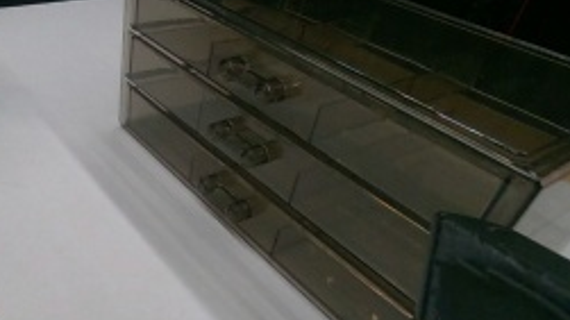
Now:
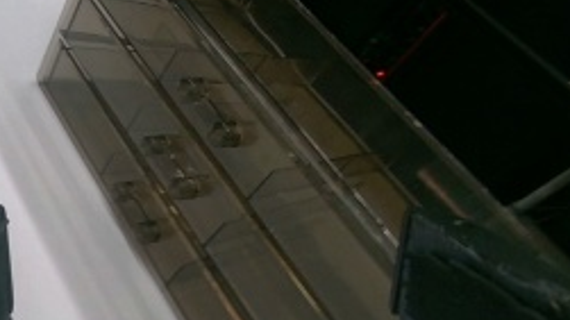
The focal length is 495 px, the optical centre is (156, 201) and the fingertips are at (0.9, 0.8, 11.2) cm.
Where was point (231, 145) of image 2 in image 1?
[277, 99]
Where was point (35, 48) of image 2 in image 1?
[113, 100]
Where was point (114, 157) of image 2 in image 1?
[194, 159]
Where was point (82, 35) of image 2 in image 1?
[145, 72]
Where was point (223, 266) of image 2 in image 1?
[314, 217]
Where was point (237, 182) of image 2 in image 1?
[296, 132]
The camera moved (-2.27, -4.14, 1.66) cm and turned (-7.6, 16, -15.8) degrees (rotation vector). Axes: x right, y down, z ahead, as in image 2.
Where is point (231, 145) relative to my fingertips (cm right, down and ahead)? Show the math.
Same point in image 1: (277, 99)
Lens distortion: small
Without the rotation = (277, 99) rotated by (7.6, -16, 15.8) degrees = (172, 52)
Disparity in y = 52 - 145 = -93 px
Pixels from centre = 52 - 201 = -149 px
Depth = (focal length * move down - pixels from centre * move ahead) / disparity = (495 * (-4.14) - (-149) * 1.66) / (-93) = (-2049.3 - (-247.34)) / (-93) = -1801.96 / (-93) = 19.4 cm
Right of the camera = (x - centre x) * depth / focal length = (231 - 156) * 19.4 / 495 = 2.9 cm
Down from the camera = (y - centre y) * depth / focal length = (145 - 201) * 19.4 / 495 = -2.2 cm
Offset = (right, down, depth) - fingertips = (2.9, -2.2, 19.4) - (0.9, 0.8, 11.2) = (2.0, -3.0, 8.2) cm
Between the fingers? no
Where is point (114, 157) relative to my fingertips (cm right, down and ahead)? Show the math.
Same point in image 1: (194, 159)
Lens distortion: small
Without the rotation = (194, 159) rotated by (7.6, -16, 15.8) degrees = (75, 84)
Disparity in y = 84 - 157 = -73 px
Pixels from centre = 84 - 201 = -117 px
Depth = (focal length * move down - pixels from centre * move ahead) / disparity = (495 * (-4.14) - (-117) * 1.66) / (-73) = (-2049.3 - (-194.22)) / (-73) = -1855.08 / (-73) = 25.4 cm
Right of the camera = (x - centre x) * depth / focal length = (114 - 156) * 25.4 / 495 = -2.2 cm
Down from the camera = (y - centre y) * depth / focal length = (157 - 201) * 25.4 / 495 = -2.3 cm
Offset = (right, down, depth) - fingertips = (-2.2, -2.3, 25.4) - (0.9, 0.8, 11.2) = (-3.1, -3.1, 14.2) cm
Between the fingers? no
